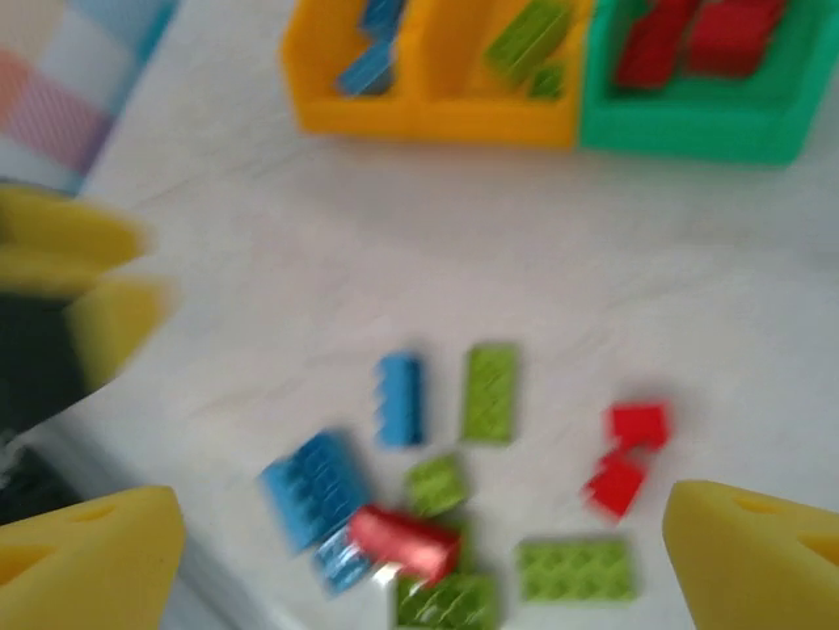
Query: Packing a shelf left to right in the order shown in the photo, does the small lime brick near (435, 484) go in before or after the lime green brick near (564, 570)?
Result: before
Query: If some code reports x(the red lego near (409, 541)) < x(the lime green brick near (564, 570)) for this photo, which way across the image, right or left, does its x-axis run?
Result: right
